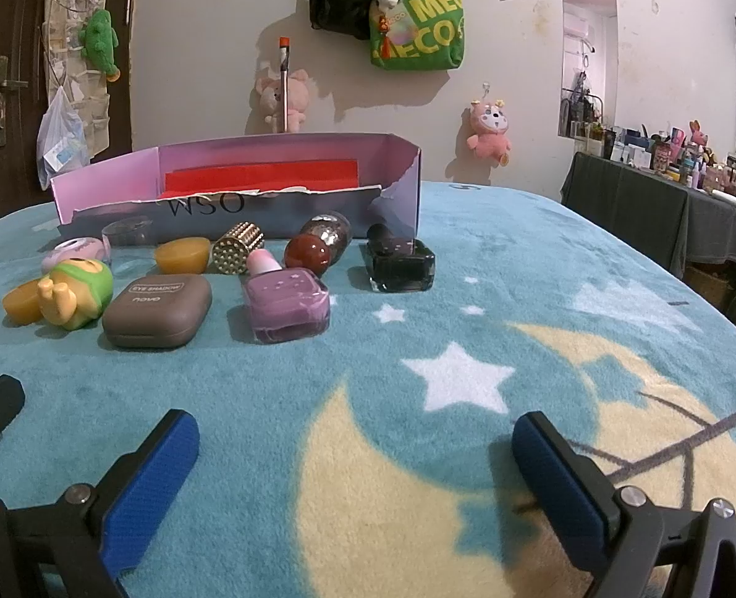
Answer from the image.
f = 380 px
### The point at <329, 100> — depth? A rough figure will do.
1246 mm

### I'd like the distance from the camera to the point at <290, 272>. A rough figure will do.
177 mm

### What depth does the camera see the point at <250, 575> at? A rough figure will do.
69 mm

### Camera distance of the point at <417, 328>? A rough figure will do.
171 mm

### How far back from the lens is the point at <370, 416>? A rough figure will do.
121 mm

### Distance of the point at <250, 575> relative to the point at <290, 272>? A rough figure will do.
134 mm

